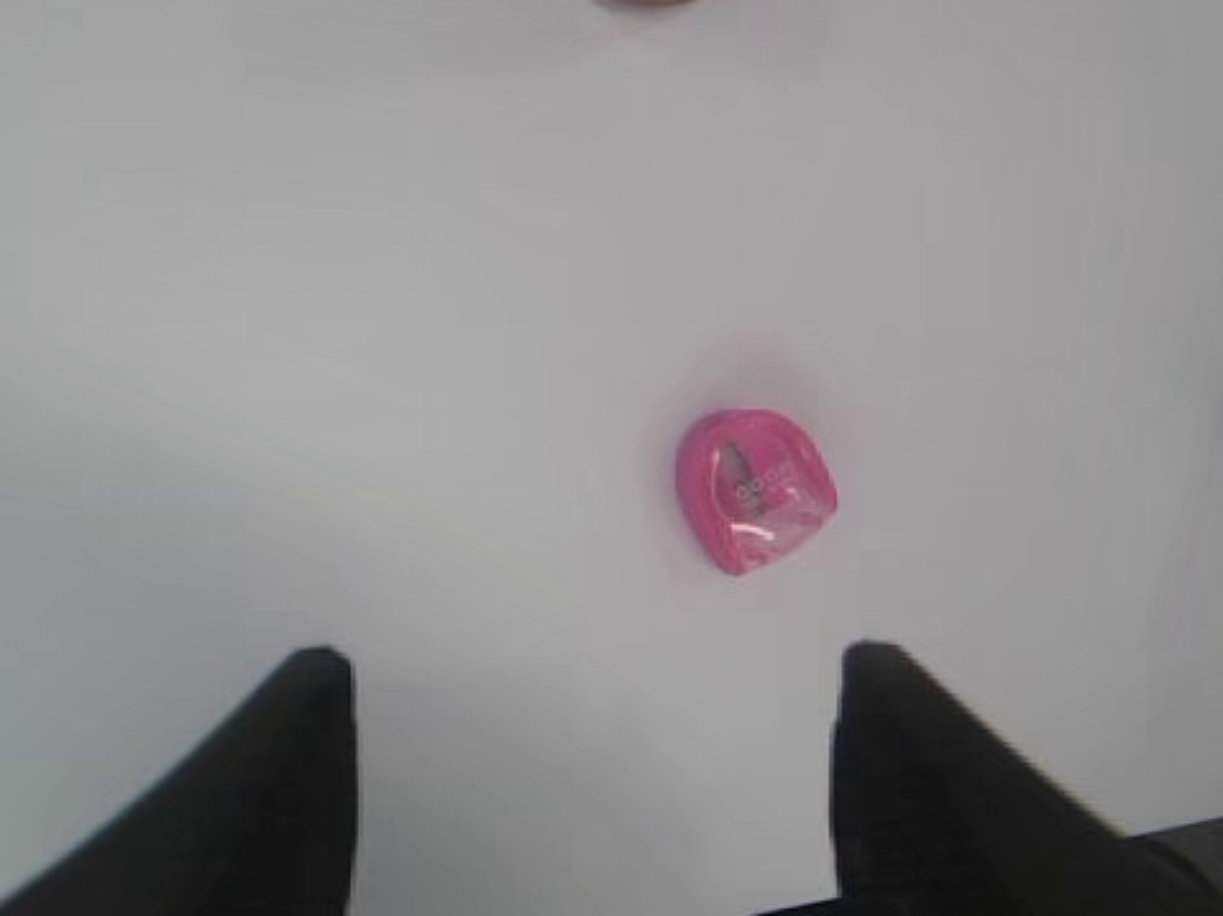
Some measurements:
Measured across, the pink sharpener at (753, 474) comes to 1.5 in.
